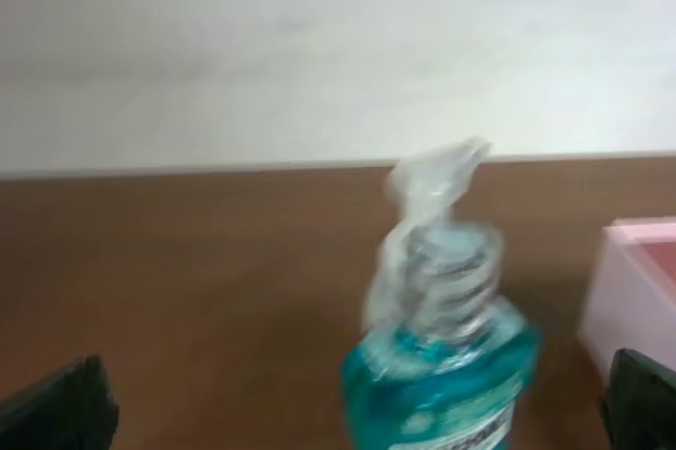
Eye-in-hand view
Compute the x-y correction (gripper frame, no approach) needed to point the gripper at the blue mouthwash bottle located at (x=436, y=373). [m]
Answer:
Right by 0.026 m and down by 0.057 m
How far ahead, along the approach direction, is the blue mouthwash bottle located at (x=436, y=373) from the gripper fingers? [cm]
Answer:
5.9 cm
